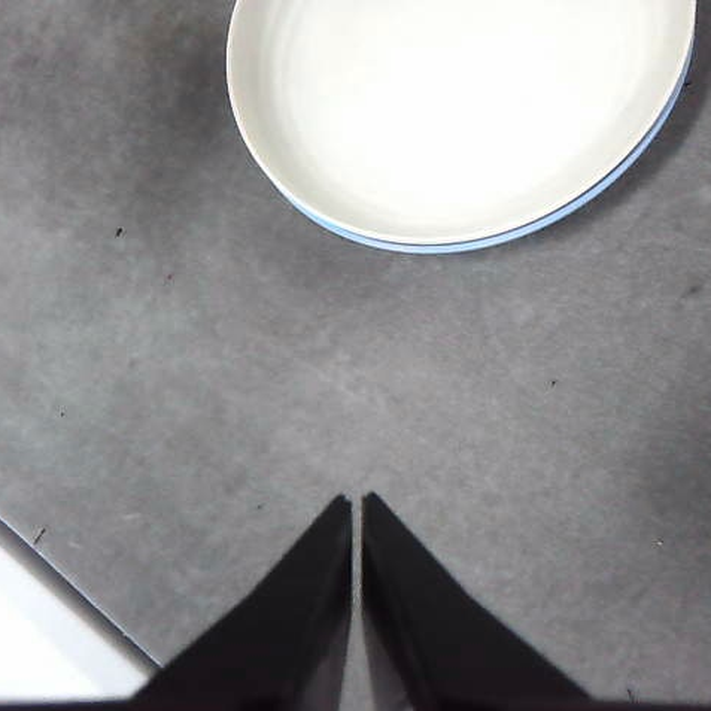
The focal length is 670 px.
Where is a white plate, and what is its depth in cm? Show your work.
Pixel: (422, 125)
Opposite edges: (239, 125), (658, 125)
Size in pixels = 658 - 239 = 419 px
Real size: about 17.9 cm
Depth = focal length * real size / size in pixels = 670 * 17.9 / 419 = 28.6 cm
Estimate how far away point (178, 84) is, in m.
0.371
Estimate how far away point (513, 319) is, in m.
0.285
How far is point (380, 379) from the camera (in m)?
0.297
